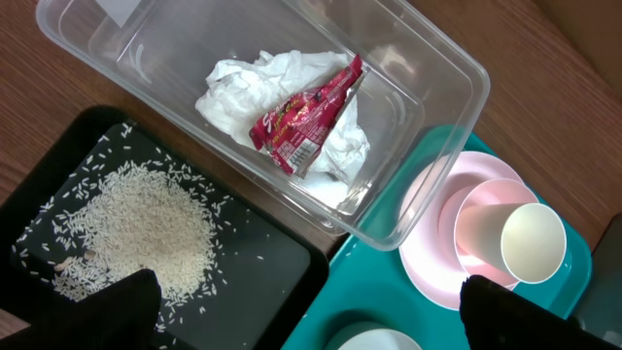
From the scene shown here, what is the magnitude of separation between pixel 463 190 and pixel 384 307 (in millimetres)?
167

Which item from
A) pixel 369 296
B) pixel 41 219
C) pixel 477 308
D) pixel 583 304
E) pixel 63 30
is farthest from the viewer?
pixel 583 304

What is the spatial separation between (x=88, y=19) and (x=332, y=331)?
15.35 inches

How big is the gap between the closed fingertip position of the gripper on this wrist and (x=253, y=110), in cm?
23.6

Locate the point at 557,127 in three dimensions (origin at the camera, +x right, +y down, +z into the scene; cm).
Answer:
(33.3, -6.6, 42.4)

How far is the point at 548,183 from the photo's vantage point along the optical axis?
42.0 cm

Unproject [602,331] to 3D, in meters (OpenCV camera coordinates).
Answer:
(0.348, 0.186, 0.376)

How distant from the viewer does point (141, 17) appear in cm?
30.5

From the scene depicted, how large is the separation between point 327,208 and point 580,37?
0.415 metres

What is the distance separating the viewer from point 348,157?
0.321 meters

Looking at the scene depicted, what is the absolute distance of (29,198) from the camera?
0.284 metres

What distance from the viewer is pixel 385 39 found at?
0.315 m

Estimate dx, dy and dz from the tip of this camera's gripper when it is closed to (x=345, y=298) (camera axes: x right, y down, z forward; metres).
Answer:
(0.039, 0.105, 0.260)

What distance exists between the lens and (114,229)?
30.3 cm

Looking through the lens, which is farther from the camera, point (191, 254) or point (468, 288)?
point (191, 254)

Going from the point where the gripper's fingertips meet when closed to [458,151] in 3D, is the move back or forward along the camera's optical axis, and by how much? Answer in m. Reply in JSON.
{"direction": "forward", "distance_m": 0.174}

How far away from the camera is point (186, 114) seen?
31.8cm

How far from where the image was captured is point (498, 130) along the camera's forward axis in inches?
15.90

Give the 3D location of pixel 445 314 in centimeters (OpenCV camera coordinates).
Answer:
(16.3, 16.9, 38.3)

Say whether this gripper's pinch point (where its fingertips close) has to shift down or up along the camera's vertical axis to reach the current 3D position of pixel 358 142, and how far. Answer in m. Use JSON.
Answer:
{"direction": "up", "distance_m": 0.069}

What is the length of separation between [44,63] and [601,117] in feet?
2.214

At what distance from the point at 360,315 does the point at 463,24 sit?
377mm

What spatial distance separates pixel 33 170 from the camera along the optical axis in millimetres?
280

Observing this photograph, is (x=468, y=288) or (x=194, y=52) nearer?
(x=468, y=288)

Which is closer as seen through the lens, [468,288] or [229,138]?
[468,288]

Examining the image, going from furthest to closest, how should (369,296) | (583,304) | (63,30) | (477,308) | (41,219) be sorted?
1. (583,304)
2. (369,296)
3. (41,219)
4. (63,30)
5. (477,308)

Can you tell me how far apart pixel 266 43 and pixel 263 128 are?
11.6 cm
